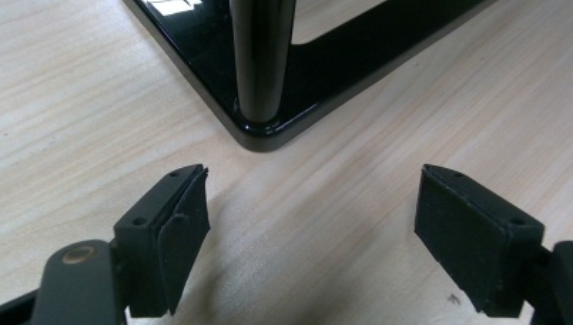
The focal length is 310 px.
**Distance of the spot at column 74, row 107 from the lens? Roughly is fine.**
12 cm

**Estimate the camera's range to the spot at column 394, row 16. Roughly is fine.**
15 cm

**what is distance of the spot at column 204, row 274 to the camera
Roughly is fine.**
11 cm

